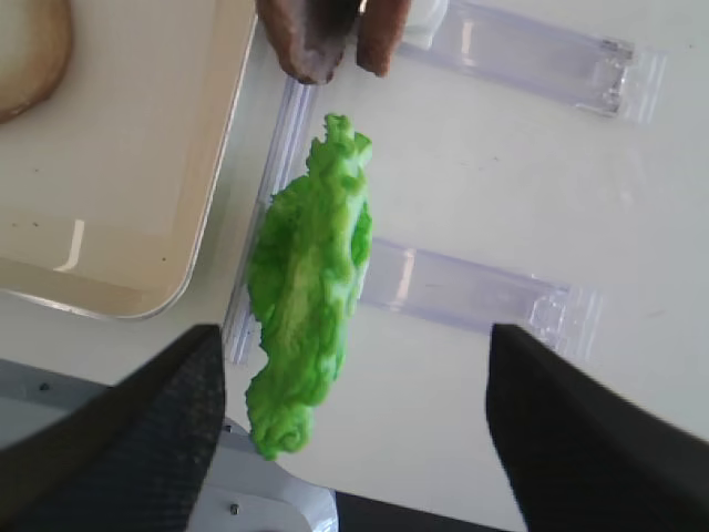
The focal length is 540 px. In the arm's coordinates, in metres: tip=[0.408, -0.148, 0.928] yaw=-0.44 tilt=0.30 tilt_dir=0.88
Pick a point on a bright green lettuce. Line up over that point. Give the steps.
Bright green lettuce: at (296, 288)
Spot straight below the gripper: (349, 335)
Error right in the image ≈ -0.015 m
Error up in the image ≈ 0.002 m
Image right, in the arm's axes = (cos(yaw), sin(yaw)) = (cos(-0.44), sin(-0.44)) = (0.905, -0.426)
Image up, in the arm's axes = (-sin(yaw), cos(yaw)) = (0.426, 0.905)
Move = error right × image right + error up × image up = -0.015 × (0.905, -0.426) + 0.002 × (0.426, 0.905) = (-0.013, 0.008) m
New position = tip + move = (0.408, -0.148) + (-0.013, 0.008) = (0.395, -0.140) m
Distance to move = √((-0.013)² + 0.008²) = 0.015 m
Already lined up (within 0.02 m)? 0.015 < 0.02, so yes
